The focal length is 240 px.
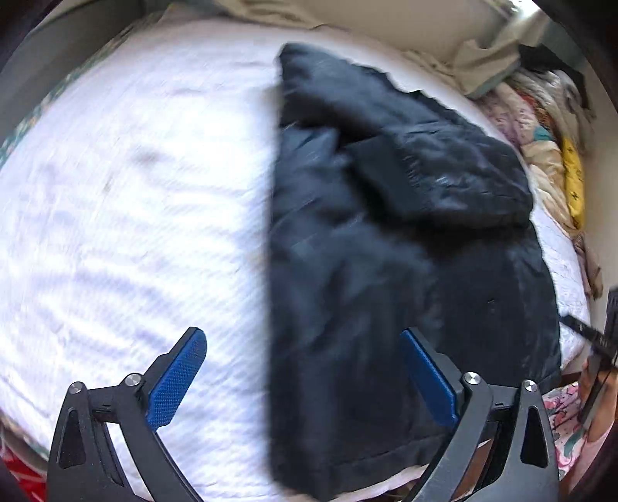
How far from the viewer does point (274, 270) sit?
0.450ft

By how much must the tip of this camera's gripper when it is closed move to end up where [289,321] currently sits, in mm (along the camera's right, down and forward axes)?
(-6, -2, -3)

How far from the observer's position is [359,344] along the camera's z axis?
13.9 cm

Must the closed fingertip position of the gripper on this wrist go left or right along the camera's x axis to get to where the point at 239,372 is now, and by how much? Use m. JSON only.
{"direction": "left", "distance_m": 0.042}

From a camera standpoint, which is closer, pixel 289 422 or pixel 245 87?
pixel 289 422

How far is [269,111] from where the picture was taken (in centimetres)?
26.2

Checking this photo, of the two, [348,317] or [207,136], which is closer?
[348,317]

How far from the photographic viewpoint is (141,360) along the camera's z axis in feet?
0.428

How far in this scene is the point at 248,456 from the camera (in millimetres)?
122

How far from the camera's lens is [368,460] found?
0.399 feet

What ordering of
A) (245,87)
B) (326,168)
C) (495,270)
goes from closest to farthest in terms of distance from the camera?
(326,168)
(495,270)
(245,87)

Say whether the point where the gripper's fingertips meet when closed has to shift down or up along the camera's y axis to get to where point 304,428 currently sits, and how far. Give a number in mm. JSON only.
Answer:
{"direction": "down", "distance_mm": 68}

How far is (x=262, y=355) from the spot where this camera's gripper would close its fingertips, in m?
0.046

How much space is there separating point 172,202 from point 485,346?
32.7 centimetres

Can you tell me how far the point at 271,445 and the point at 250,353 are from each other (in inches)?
2.76

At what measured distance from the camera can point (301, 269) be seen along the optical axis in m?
0.140

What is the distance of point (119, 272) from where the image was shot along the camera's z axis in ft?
0.489

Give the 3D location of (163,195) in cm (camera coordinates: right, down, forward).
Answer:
(-12.5, -6.1, 18.4)

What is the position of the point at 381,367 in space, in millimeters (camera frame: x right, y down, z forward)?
(54, 70, 142)

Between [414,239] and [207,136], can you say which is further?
[207,136]

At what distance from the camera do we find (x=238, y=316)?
161mm

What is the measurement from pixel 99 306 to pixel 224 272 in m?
0.112

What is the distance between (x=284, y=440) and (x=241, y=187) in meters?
0.205

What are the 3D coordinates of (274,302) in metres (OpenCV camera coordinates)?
(-0.015, 0.022, 0.131)

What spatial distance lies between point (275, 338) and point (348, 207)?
0.358 feet

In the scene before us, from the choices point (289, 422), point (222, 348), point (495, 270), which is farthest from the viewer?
point (495, 270)

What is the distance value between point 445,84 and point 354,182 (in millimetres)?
840
